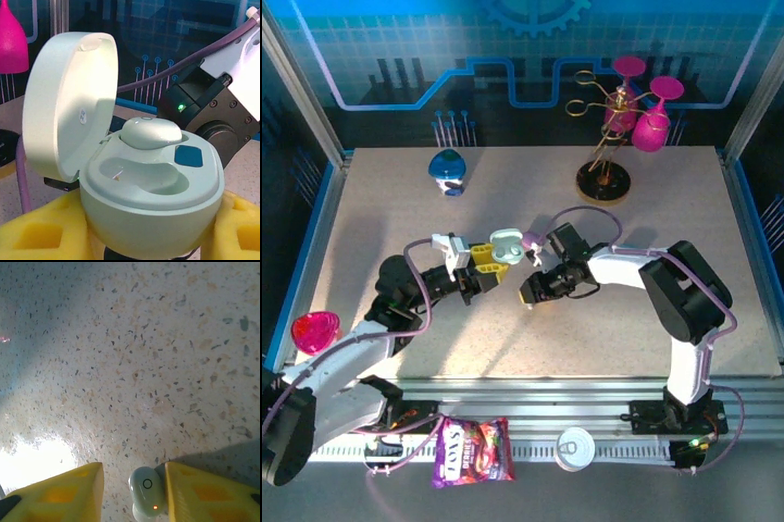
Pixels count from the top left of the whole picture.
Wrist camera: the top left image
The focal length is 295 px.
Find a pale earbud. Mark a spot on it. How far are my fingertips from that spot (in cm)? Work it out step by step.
Where the fingertips would meet: at (151, 211), depth: about 9.3 cm
Pale earbud: at (151, 132), depth: about 8.5 cm
Ahead = object depth - fingertip depth = 8.5 - 9.3 = -0.8 cm
Right of the fingertips: about 0.0 cm
Down from the fingertips: about -2.6 cm
Distance = sqrt(ahead^2 + right^2 + down^2) = sqrt((-0.8)^2 + 0.0^2 + (-2.6)^2) = 2.7 cm
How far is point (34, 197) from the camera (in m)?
0.452
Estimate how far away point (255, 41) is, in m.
0.235
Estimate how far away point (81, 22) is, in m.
0.844
